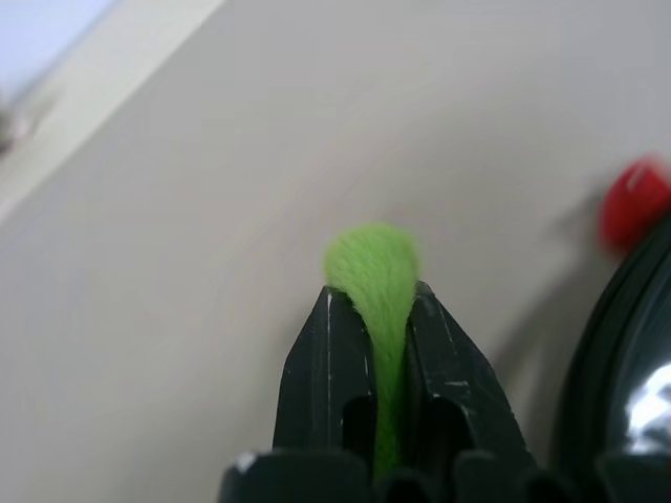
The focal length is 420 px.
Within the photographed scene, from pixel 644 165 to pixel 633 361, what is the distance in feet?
0.188

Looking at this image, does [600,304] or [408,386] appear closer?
[408,386]

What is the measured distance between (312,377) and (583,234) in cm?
10.4

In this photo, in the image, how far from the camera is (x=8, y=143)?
356 millimetres

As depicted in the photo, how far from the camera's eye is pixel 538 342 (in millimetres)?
114

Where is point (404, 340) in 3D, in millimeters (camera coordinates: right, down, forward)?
(12, 15, 72)

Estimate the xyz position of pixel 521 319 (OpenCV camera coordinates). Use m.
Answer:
(0.055, 0.020, 0.121)

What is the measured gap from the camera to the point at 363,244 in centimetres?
8.5

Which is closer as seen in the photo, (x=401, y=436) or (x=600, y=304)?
(x=401, y=436)

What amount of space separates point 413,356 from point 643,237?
0.257ft

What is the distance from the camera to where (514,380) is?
0.111 m

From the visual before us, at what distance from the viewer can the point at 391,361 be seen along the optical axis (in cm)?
7.1

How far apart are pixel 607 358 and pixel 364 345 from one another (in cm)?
6.5

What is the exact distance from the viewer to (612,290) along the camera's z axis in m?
0.106

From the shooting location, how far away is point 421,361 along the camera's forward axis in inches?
2.58

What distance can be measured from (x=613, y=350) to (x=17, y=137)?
45.1cm

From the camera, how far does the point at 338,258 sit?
85 mm

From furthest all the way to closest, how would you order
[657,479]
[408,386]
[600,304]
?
1. [600,304]
2. [408,386]
3. [657,479]

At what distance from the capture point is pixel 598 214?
12.6cm

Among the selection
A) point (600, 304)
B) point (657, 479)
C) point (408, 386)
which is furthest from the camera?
point (600, 304)

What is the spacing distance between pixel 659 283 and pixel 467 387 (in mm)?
68

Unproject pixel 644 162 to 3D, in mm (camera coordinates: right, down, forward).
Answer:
(88, -26, 115)

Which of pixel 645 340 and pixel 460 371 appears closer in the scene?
pixel 460 371
